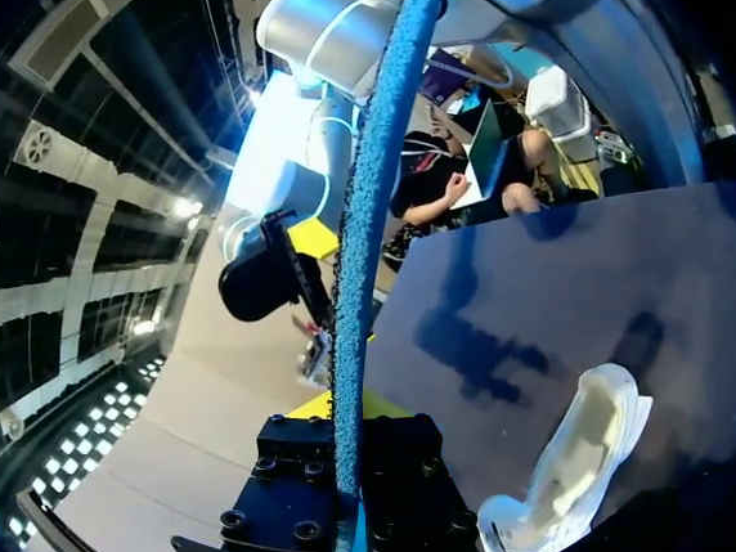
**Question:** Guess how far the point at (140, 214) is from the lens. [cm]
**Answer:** about 448.5 centimeters

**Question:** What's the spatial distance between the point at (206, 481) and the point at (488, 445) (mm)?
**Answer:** about 2264 millimeters

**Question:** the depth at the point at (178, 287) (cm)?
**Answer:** about 633.5 centimeters

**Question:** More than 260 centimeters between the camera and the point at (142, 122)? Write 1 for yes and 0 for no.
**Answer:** 1

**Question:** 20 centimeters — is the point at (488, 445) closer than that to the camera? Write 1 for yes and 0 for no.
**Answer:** 0

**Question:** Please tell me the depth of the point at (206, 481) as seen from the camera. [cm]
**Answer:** about 140.3 centimeters

